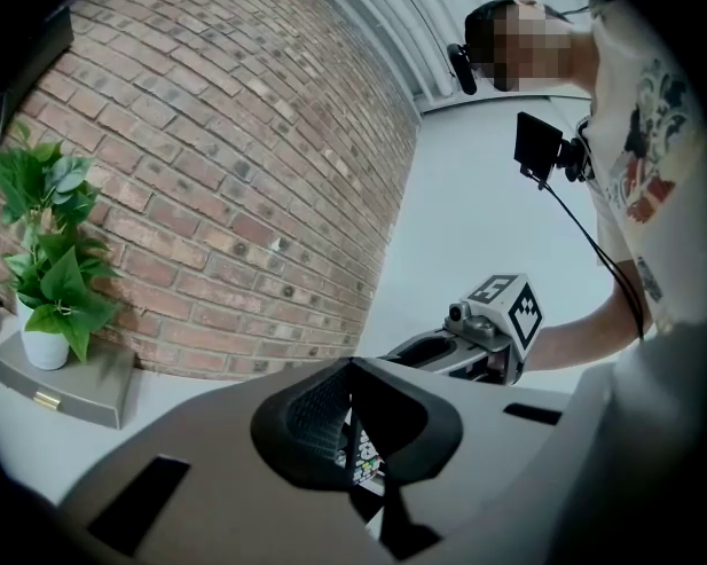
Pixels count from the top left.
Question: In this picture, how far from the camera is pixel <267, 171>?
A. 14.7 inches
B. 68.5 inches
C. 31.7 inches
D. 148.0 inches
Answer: A.

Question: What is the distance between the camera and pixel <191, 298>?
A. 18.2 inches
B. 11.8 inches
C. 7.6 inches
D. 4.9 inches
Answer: B.

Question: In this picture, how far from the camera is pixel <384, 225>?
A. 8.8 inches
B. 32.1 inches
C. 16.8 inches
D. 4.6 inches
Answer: B.

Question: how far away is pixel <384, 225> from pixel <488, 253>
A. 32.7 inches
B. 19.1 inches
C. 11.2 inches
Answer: B.

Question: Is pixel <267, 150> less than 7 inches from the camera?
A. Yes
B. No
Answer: B.

